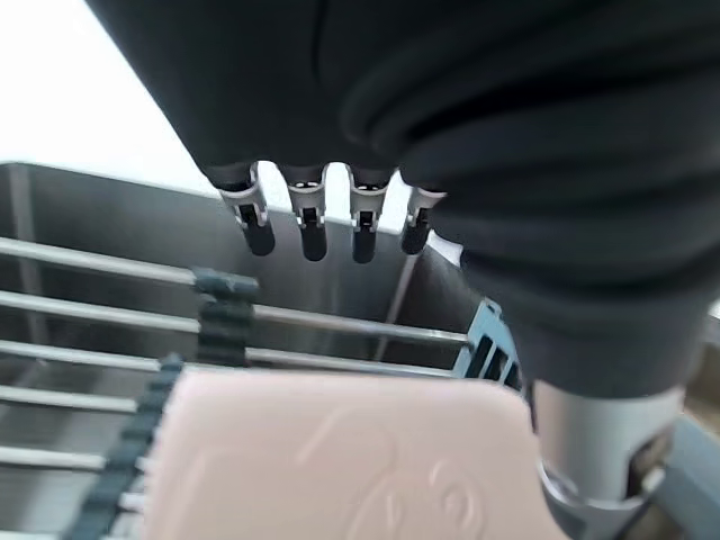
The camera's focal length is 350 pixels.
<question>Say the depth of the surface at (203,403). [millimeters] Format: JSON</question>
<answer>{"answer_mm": 134}</answer>
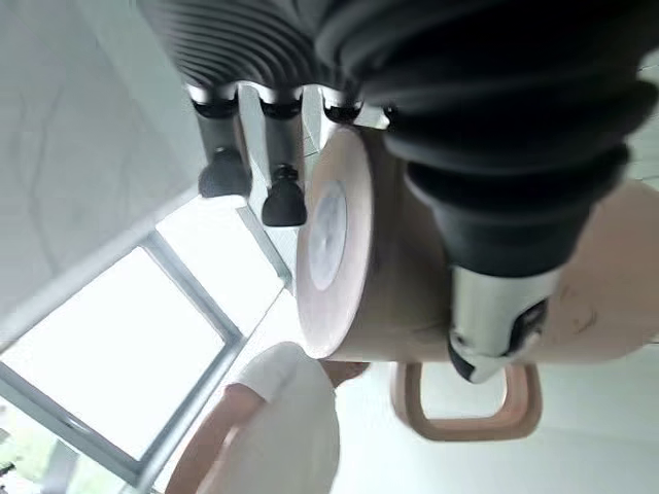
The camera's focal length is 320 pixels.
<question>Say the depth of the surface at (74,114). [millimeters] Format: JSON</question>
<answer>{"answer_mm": 1738}</answer>
